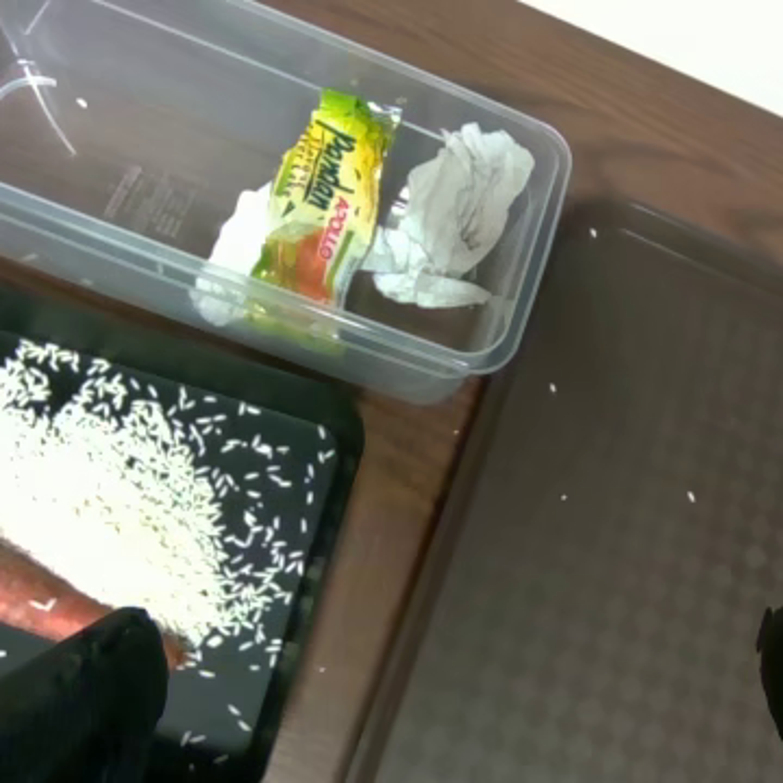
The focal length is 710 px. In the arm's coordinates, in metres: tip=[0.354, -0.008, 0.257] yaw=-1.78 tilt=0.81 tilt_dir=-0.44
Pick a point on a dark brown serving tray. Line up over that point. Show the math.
Dark brown serving tray: pixel (721, 460)
Spot straight below the gripper: (326, 631)
Gap right in the picture ≈ 0.219 m
Gap up in the picture ≈ 0.096 m
Picture right, in the arm's axes = (cos(yaw), sin(yaw)) = (cos(-1.78), sin(-1.78)) = (-0.208, -0.978)
Picture up, in the arm's axes = (-sin(yaw), cos(yaw)) = (0.978, -0.208)
Move = gap right * picture right + gap up * picture up = 0.219 * (-0.208, -0.978) + 0.096 * (0.978, -0.208) = (0.048, -0.234) m
Goal = tip + move = (0.354, -0.008) + (0.048, -0.234) = (0.402, -0.242) m
Distance to move = sqrt(0.048^2 + (-0.234)^2) = 0.239 m
Lined up already (within 0.02 m)? 0.239 >= 0.02, so no
